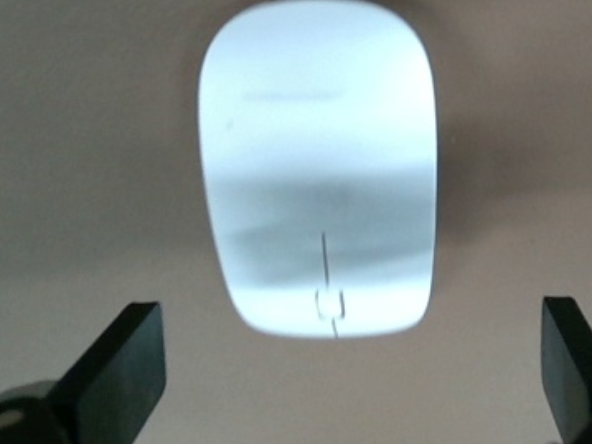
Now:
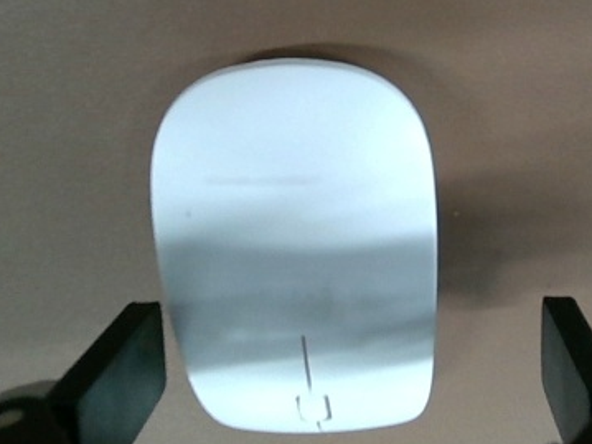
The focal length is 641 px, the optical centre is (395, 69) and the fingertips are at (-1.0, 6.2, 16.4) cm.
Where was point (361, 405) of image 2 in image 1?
[371, 308]
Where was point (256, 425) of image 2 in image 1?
[282, 328]
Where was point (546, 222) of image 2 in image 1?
[532, 156]
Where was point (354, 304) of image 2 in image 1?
[366, 218]
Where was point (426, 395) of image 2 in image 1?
[424, 306]
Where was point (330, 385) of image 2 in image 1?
[344, 289]
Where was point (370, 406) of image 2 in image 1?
[377, 310]
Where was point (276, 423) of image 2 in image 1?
[298, 325]
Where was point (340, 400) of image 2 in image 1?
[352, 303]
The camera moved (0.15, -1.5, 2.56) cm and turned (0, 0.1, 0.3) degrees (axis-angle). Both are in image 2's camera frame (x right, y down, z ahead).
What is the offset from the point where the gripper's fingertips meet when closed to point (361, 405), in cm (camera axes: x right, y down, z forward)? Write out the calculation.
Same point in image 1: (371, 308)
Lens distortion: small
Without the rotation = (371, 308) rotated by (0, -0.1, -0.3) degrees = (371, 308)
Parallax in y = 308 − 405 = -97 px
Pixels from centre = 308 − 69 = 239 px
Depth = (focal length × move down − pixels from centre × move ahead) / parallax = (641 × (-1.5) − 239 × 2.56) / (-97) = (-961.5 − 611.84) / (-97) = -1573.34 / (-97) = 16.2 cm
Right of the camera = (x − centre x) × depth / focal length = (361 − 395) × 16.2 / 641 = -0.9 cm
Down from the camera = (y − centre y) × depth / focal length = (405 − 69) × 16.2 / 641 = 8.5 cm
Offset = (right, down, depth) − fingertips = (-0.9, 8.5, 16.2) − (-1.0, 6.2, 16.4) = (0.1, 2.3, -0.2) cm
Is that point where the fingertips would close? no
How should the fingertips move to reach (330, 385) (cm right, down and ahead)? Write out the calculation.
Same point in image 1: (344, 289)
Lens distortion: small
Without the rotation = (344, 289) rotated by (0, -0.1, -0.3) degrees = (344, 289)
Parallax in y = 289 − 385 = -96 px
Pixels from centre = 289 − 69 = 220 px
Depth = (focal length × move down − pixels from centre × move ahead) / parallax = (641 × (-1.5) − 220 × 2.56) / (-96) = (-961.5 − 563.2) / (-96) = -1524.7 / (-96) = 15.9 cm
Right of the camera = (x − centre x) × depth / focal length = (330 − 395) × 15.9 / 641 = -1.6 cm
Down from the camera = (y − centre y) × depth / focal length = (385 − 69) × 15.9 / 641 = 7.8 cm
Offset = (right, down, depth) − fingertips = (-1.6, 7.8, 15.9) − (-1.0, 6.2, 16.4) = (-0.6, 1.6, -0.5) cm
Is that point where the fingertips would close? maybe
